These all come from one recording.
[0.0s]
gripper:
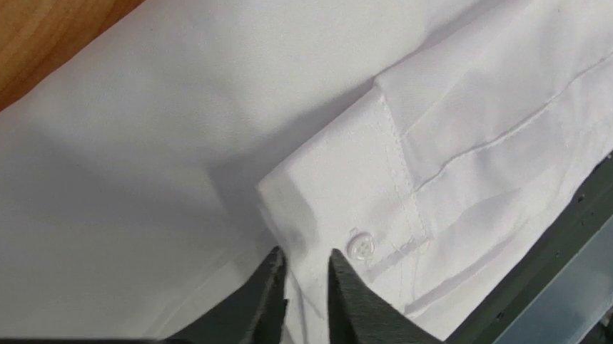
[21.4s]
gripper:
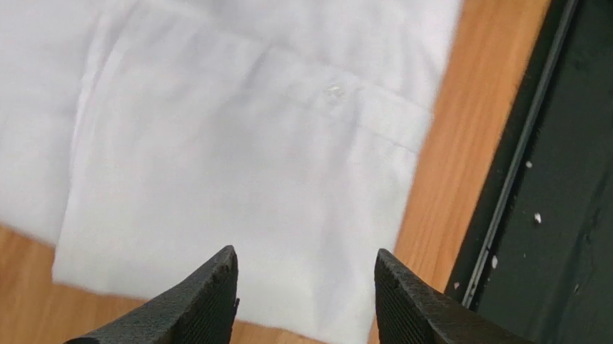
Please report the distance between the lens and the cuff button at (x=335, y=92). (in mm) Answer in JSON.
{"estimate_mm": 306}

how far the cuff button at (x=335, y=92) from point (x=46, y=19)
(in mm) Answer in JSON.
{"estimate_mm": 180}

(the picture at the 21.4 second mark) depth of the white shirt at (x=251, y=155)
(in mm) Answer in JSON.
{"estimate_mm": 294}

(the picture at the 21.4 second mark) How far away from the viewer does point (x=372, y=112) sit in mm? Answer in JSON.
{"estimate_mm": 309}

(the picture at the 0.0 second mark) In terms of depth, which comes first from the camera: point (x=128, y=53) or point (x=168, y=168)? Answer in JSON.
{"estimate": "point (x=128, y=53)"}

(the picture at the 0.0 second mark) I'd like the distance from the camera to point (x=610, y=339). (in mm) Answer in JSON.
{"estimate_mm": 910}

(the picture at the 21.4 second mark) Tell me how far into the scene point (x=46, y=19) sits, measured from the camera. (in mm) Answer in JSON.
{"estimate_mm": 280}

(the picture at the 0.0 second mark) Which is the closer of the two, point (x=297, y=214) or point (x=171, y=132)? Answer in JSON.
{"estimate": "point (x=171, y=132)"}

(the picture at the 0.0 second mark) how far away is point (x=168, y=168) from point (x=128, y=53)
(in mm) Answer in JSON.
{"estimate_mm": 33}

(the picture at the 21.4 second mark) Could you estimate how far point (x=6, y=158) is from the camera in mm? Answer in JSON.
{"estimate_mm": 270}

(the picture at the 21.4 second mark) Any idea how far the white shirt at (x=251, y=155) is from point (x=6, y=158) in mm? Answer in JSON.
{"estimate_mm": 143}

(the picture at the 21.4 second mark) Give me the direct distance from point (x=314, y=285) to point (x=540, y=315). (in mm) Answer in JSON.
{"estimate_mm": 162}

